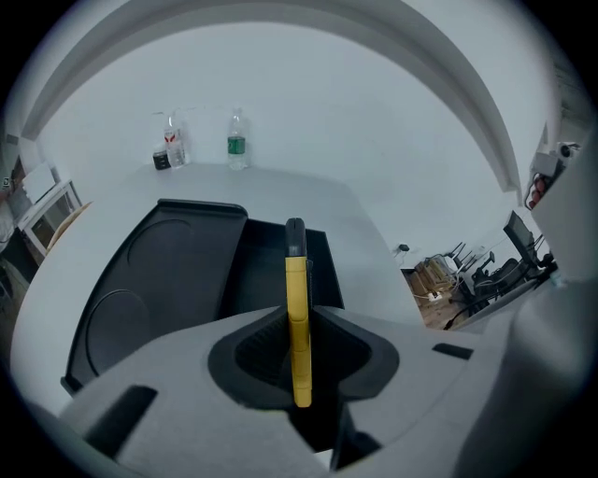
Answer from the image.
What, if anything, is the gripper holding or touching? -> The gripper is holding a slim yellow and black object between its jaws.
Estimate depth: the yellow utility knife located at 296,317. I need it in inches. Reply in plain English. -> In camera coordinates, the yellow utility knife located at 296,317 has a depth of 3.7 inches.
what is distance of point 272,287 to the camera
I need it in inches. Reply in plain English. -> Seen from the camera, point 272,287 lies at a depth of 7.5 inches.
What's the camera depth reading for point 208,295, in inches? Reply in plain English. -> Along the camera's viewing axis, point 208,295 is 3.9 inches out.
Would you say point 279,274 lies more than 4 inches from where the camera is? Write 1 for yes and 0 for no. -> 1
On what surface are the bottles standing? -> A pale grey or white tabletop
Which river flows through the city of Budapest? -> The Danube flows through Budapest.
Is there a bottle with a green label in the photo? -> Yes, a clear bottle with a green label is visible.
